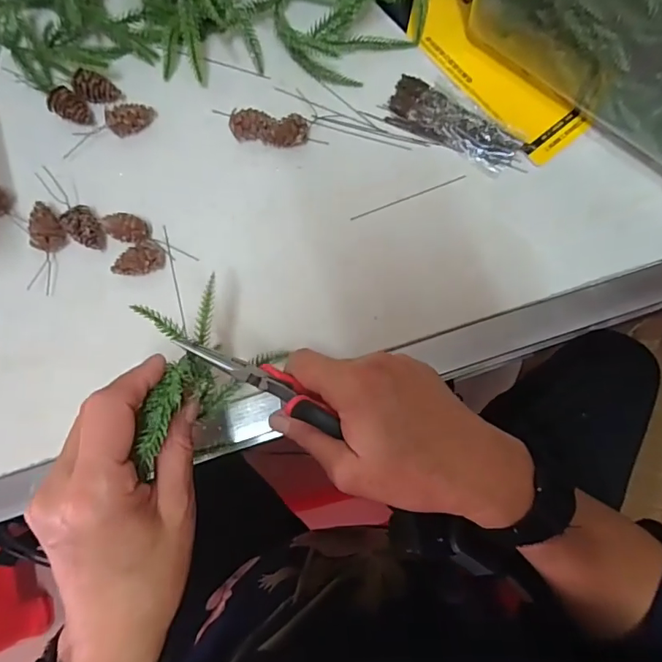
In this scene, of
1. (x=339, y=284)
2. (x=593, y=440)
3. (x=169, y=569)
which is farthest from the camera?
(x=593, y=440)

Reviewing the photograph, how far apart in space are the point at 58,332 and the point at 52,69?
0.221m

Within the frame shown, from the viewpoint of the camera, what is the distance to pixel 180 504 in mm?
244

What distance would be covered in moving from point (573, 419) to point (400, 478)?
39.8cm

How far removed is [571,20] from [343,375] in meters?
0.294

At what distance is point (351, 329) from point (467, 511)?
16.8cm

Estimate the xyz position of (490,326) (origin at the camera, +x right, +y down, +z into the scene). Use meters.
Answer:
(0.123, -0.004, 0.378)

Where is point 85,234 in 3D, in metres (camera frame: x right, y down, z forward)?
(-0.180, -0.071, 0.359)

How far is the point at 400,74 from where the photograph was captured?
1.341 ft

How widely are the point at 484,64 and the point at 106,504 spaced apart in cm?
43.0

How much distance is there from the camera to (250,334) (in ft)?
1.203

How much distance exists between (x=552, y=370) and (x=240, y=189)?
0.412 m

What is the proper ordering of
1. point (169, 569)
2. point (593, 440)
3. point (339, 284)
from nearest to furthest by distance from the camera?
point (169, 569) → point (339, 284) → point (593, 440)

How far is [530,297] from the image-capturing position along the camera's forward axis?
375mm

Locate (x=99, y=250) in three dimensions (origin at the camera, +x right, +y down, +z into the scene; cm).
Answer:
(-17.8, -6.2, 37.5)

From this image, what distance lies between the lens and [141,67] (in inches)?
15.96

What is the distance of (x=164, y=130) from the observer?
1.310 ft

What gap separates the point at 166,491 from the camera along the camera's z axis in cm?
24.4

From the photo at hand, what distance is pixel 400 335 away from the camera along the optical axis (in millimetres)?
373

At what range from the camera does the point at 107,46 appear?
16.03 inches

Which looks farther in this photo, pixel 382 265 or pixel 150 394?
pixel 382 265

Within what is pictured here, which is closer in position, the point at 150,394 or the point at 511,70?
the point at 150,394

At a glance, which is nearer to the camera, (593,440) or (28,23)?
(28,23)
